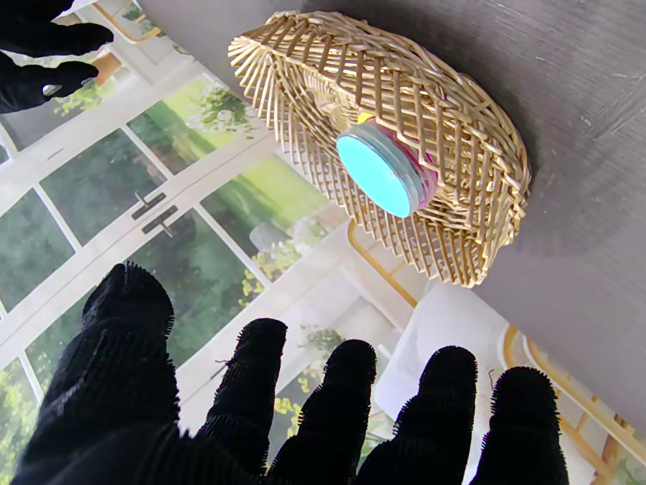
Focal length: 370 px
(1) What's the z-distance of the basket at x=455, y=142 from the camera?
Solution: 22.5 centimeters
(2) Let me know whether the turquoise dish at x=376, y=174 is farther from the camera than 20 centimeters.
Solution: Yes
(3) Please give distance of point x=223, y=122 from point x=370, y=39.
Solution: 54.9 centimeters
(4) the depth at point x=370, y=39?
Solution: 25.3 centimeters
(5) Which is farther from the spot the photo was taken from, point x=639, y=144 or point x=575, y=320?
Solution: Point x=575, y=320
(6) How long would a straight line from the basket at x=455, y=142 to the turquoise dish at x=376, y=174 be?
Solution: 8.7 centimeters
